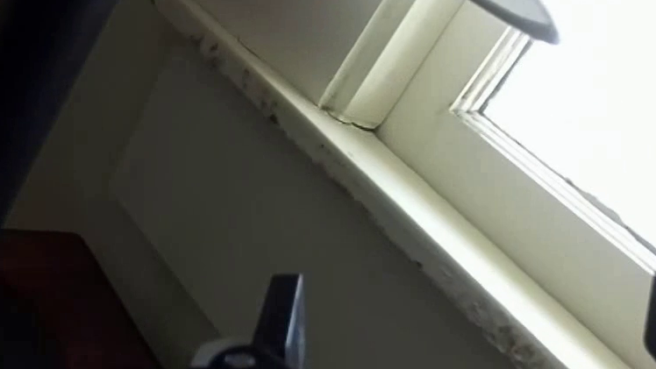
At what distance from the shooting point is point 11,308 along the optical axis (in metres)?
0.342

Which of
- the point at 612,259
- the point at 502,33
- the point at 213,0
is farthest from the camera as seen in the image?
the point at 213,0

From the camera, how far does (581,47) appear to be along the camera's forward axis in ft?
1.287

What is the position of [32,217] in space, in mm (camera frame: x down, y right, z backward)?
(30, -262, -583)

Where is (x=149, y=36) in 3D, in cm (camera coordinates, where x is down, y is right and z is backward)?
(-11.2, -13.5, -50.0)

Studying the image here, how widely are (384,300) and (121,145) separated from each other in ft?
0.870

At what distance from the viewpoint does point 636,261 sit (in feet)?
1.144

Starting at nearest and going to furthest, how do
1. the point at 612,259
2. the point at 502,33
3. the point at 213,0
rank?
the point at 612,259
the point at 502,33
the point at 213,0

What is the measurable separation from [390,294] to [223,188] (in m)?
0.144

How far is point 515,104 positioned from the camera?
0.416 m

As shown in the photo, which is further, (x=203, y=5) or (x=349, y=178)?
(x=203, y=5)

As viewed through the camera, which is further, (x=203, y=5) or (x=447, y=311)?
(x=203, y=5)

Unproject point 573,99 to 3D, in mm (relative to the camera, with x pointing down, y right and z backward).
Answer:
(-53, 152, -395)

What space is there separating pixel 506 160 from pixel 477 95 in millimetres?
50

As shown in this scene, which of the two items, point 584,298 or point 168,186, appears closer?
point 584,298

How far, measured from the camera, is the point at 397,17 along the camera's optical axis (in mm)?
388

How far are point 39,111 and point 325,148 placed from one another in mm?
160

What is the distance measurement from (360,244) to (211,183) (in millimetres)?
126

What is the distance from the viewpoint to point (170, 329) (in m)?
0.466

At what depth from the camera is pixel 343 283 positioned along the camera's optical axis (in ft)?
1.220

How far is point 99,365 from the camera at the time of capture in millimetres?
384

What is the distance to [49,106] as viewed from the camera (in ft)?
0.793

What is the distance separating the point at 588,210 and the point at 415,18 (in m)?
0.155
